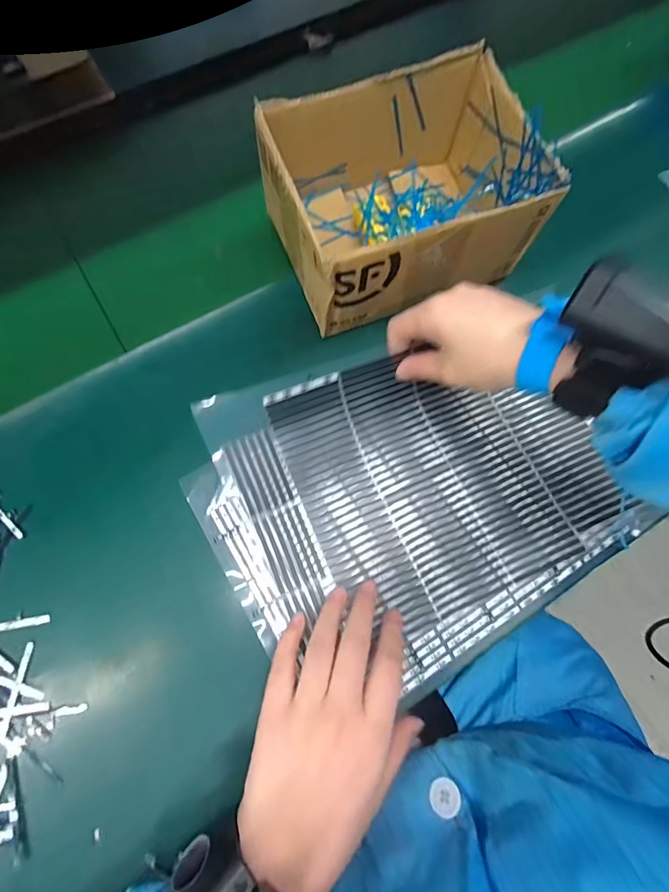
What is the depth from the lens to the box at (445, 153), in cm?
35.4
